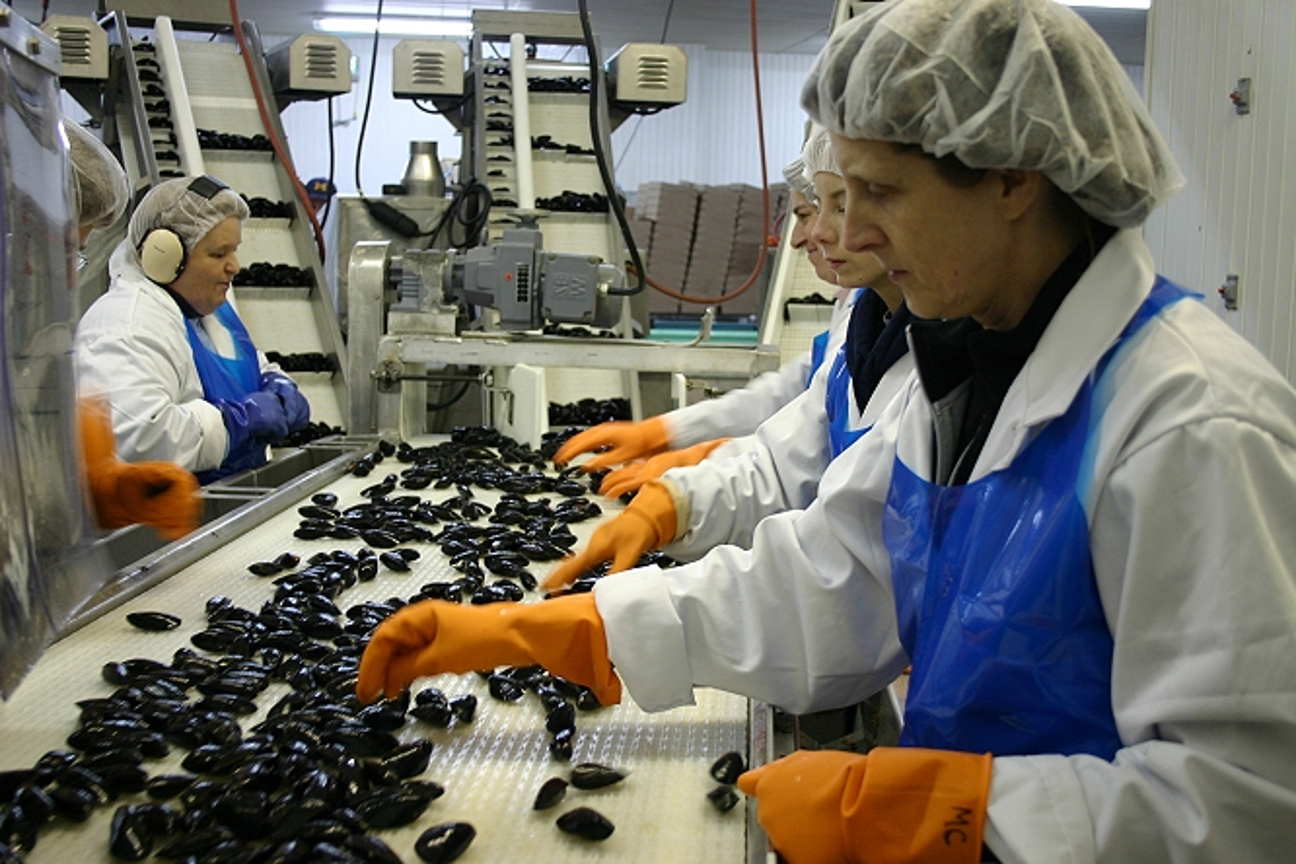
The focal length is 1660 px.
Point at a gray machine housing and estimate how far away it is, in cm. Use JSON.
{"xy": [534, 283], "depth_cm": 354.6}
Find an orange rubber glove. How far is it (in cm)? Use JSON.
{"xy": [489, 645], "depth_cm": 174.3}
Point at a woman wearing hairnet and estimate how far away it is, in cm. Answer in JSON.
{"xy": [791, 431], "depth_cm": 253.9}
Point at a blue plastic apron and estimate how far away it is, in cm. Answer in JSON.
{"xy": [1007, 594], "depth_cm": 152.2}
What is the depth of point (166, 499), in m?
2.194
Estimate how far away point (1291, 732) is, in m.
1.422
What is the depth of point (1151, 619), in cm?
146.1
